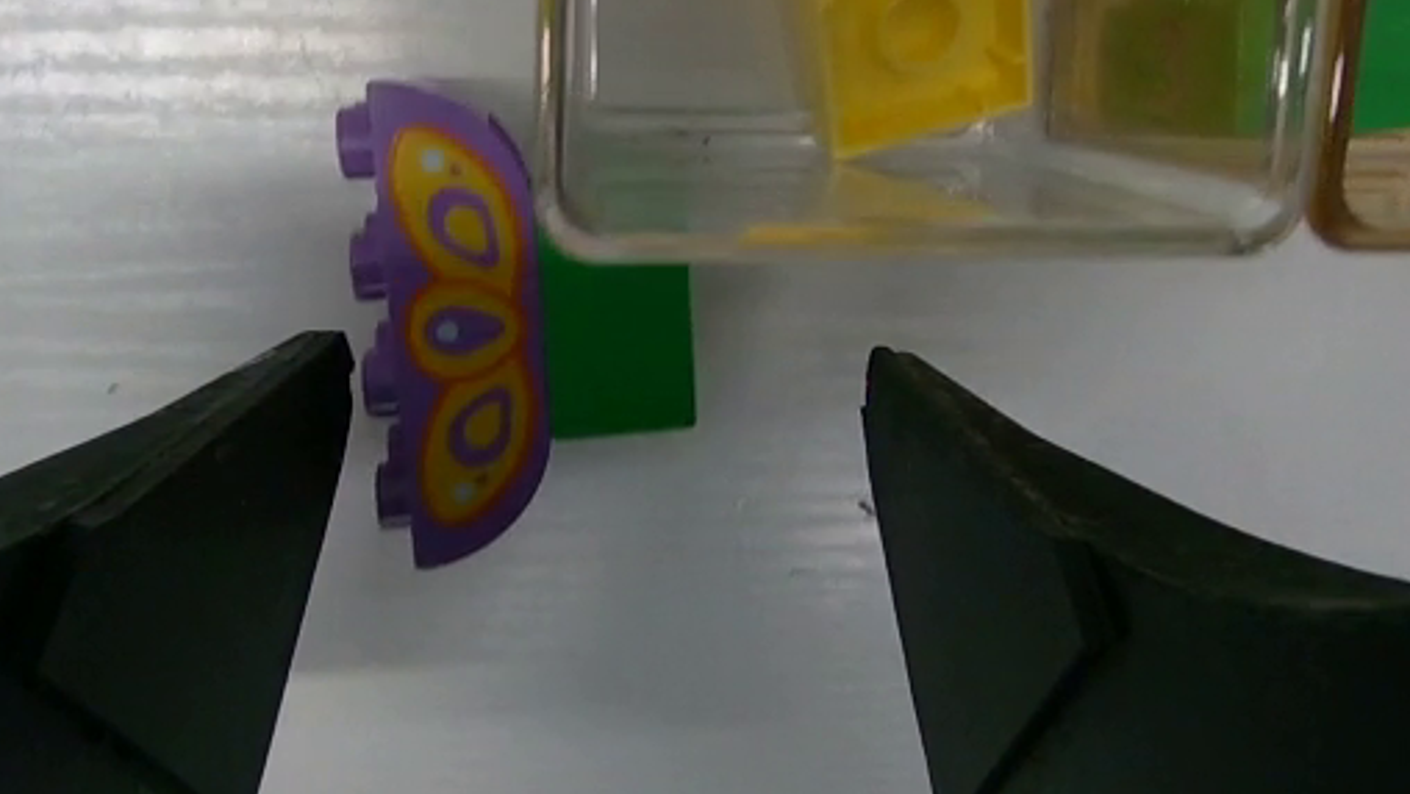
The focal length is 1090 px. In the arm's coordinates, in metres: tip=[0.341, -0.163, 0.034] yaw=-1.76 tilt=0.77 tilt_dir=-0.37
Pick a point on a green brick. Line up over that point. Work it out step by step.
Green brick: pixel (620, 353)
Where the gripper would land: (599, 370)
Offset right in the image ~ 0.001 m
Offset up in the image ~ 0.005 m
Image right, in the arm's axes = (cos(yaw), sin(yaw)) = (cos(-1.76), sin(-1.76)) = (-0.188, -0.982)
Image up, in the arm's axes = (-sin(yaw), cos(yaw)) = (0.982, -0.188)
Move = offset right * image right + offset up * image up = 0.001 * (-0.188, -0.982) + 0.005 * (0.982, -0.188) = (0.005, -0.002) m
Goal = tip + move = (0.341, -0.163) + (0.005, -0.002) = (0.346, -0.165) m
Length of the move = sqrt(0.005**2 + (-0.002)**2) = 0.005 m
Lined up before the move (within 0.02 m)? 0.005 < 0.02, so yes
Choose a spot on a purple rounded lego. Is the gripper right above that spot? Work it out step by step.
Purple rounded lego: pixel (453, 317)
Where the gripper would land: (599, 370)
Offset right in the image ~ -0.019 m
Offset up in the image ~ 0.011 m
Image right, in the arm's axes = (cos(yaw), sin(yaw)) = (cos(-1.76), sin(-1.76)) = (-0.188, -0.982)
Image up, in the arm's axes = (-sin(yaw), cos(yaw)) = (0.982, -0.188)
Move = offset right * image right + offset up * image up = -0.019 * (-0.188, -0.982) + 0.011 * (0.982, -0.188) = (0.014, 0.017) m
Goal = tip + move = (0.341, -0.163) + (0.014, 0.017) = (0.355, -0.146) m
Length of the move = sqrt(0.014**2 + 0.017**2) = 0.022 m
Lined up (within 0.02 m)? 0.022 >= 0.02, so no
